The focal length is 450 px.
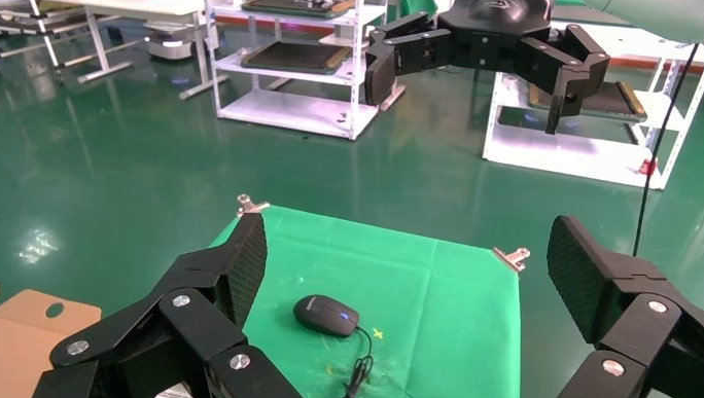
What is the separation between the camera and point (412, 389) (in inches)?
22.56

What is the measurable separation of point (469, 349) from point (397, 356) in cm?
10.3

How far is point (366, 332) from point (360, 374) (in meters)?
0.075

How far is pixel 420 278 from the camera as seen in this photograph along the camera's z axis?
2.425ft

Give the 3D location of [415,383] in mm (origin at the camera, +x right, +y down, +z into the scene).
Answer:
(84, 242, 580)

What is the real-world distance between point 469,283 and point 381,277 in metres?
0.147

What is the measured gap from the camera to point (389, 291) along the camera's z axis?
2.353 feet

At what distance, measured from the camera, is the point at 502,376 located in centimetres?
58.1

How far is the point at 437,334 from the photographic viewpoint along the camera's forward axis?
64.3cm

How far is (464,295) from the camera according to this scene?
706 mm

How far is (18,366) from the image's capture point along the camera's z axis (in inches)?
25.72

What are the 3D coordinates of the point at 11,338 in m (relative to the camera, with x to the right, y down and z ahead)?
(-0.504, 0.209, 0.697)

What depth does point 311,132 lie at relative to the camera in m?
2.744

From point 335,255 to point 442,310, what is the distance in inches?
8.32

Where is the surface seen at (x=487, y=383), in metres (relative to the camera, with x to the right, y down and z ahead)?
(0.179, 0.243, 0.576)

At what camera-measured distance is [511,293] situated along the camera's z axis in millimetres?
705
